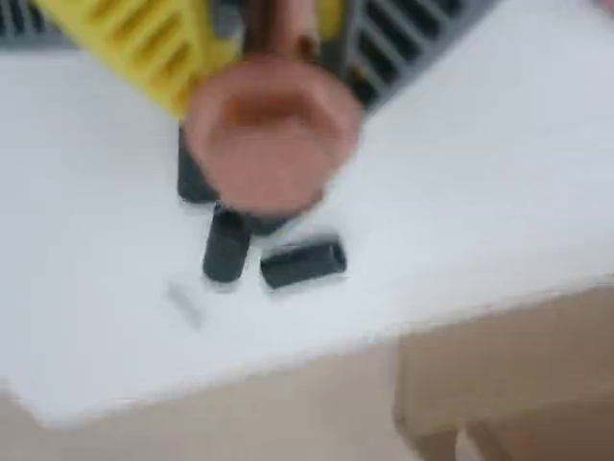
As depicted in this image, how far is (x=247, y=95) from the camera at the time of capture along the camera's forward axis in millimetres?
71

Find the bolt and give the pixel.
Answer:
(273, 134)
